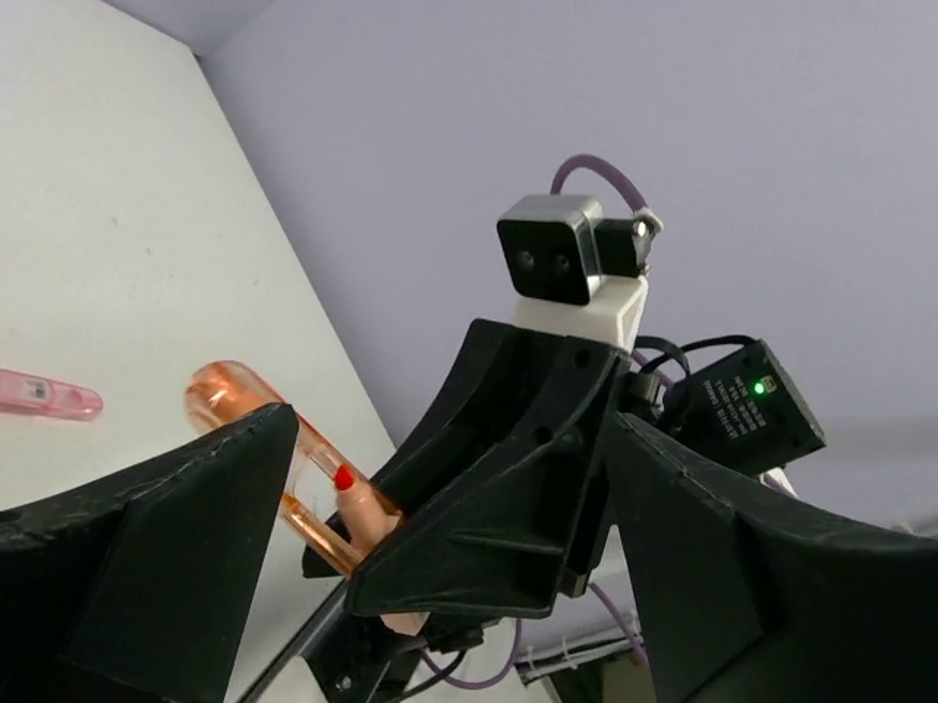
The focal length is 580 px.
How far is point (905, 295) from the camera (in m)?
0.640
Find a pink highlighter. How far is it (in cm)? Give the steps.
Location: (27, 394)
Edge pixels: (46, 416), (52, 381)
Size in the image = √((52 − 46)² + (416 − 381)²) = 36 px
Real size ≈ 2.3 cm
Distance = focal length × real size ÷ size in the image = 580 × 2.3 ÷ 36 = 37.1 cm
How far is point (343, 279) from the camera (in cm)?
82.8
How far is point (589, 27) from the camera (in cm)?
69.8
